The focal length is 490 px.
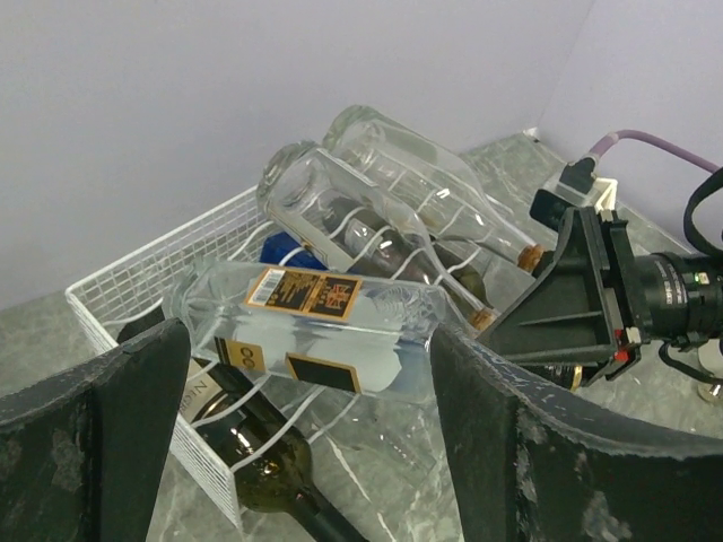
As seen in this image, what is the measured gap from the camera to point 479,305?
417 millimetres

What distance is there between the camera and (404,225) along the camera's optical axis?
46.9 cm

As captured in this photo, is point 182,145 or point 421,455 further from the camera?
point 182,145

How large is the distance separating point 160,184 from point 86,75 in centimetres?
14.3

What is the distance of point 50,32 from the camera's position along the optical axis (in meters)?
0.38

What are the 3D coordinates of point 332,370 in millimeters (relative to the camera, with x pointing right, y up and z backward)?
(-19, -66, -320)

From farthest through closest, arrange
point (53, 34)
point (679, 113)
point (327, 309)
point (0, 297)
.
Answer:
point (679, 113)
point (0, 297)
point (53, 34)
point (327, 309)

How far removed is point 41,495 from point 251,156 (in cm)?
55.2

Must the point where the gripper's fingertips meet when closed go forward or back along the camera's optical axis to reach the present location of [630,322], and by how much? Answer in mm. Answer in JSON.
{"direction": "forward", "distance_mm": 143}

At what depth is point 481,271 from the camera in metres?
0.64

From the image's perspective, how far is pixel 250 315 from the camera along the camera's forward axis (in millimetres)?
330

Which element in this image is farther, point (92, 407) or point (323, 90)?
point (323, 90)

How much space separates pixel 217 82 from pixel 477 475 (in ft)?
1.62

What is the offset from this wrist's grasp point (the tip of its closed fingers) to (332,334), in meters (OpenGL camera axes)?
(-0.003, -0.023, -0.165)

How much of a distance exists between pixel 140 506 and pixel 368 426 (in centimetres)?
39.6

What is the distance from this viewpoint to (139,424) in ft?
0.35

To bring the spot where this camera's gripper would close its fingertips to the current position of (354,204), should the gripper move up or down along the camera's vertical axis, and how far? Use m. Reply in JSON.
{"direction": "up", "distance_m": 0.087}

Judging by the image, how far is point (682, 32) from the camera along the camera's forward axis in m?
0.69

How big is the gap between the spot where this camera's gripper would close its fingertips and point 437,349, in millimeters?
39

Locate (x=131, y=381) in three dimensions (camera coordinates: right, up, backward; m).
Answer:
(-0.049, -0.024, -0.101)

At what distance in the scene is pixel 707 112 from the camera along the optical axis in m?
0.71

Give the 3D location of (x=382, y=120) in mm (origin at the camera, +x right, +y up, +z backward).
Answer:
(21, 158, -516)

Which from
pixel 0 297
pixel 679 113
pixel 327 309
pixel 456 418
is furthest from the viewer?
pixel 679 113

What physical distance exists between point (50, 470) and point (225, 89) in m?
0.50

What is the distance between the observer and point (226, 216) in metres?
0.45

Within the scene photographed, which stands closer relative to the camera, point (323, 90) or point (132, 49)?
point (132, 49)

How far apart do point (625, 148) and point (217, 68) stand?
66.2 centimetres
